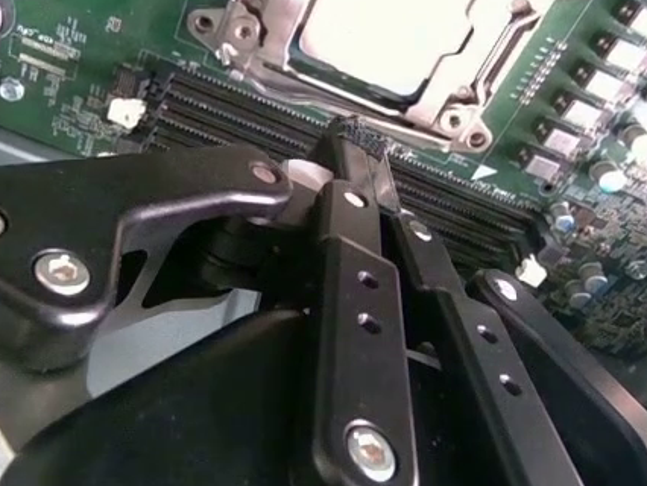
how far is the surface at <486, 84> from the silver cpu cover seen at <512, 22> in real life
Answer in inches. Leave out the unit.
0.8
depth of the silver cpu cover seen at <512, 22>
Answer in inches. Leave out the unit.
6.6
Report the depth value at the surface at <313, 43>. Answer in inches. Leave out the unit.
6.7
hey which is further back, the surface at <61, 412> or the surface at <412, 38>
surface at <412, 38>
